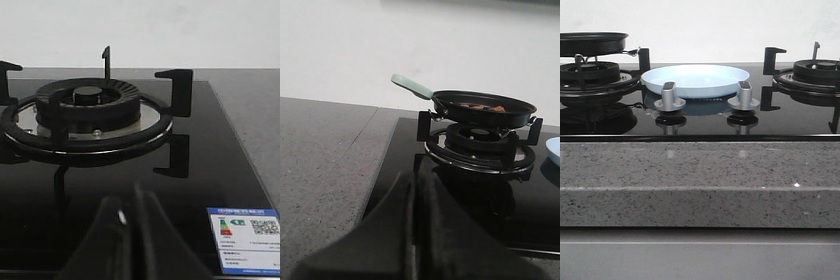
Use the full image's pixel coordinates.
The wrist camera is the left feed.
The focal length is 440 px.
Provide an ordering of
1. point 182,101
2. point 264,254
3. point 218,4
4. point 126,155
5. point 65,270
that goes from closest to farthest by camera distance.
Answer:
point 65,270
point 264,254
point 126,155
point 182,101
point 218,4

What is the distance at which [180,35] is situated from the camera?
0.70 m

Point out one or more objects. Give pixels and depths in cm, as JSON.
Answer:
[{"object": "sticker", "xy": [256, 242], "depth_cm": 27.5}]

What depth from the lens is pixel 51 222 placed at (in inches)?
11.52

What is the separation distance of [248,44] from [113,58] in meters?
0.22

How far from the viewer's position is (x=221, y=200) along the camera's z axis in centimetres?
31.7

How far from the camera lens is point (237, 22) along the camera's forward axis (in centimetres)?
69.4

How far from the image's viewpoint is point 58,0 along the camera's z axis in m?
0.68

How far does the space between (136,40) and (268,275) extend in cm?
52.2

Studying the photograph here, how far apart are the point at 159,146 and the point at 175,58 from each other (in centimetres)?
34.7

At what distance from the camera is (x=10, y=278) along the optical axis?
250mm

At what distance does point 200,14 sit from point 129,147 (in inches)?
14.75

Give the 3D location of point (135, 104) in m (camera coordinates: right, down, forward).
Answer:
(-0.004, -0.035, 0.435)

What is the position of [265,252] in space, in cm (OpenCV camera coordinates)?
(7.3, 6.5, 26.6)

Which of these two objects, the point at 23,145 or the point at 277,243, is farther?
the point at 23,145

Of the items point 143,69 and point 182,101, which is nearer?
point 182,101

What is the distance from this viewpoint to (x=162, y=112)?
453mm

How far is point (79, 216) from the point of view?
0.30 metres
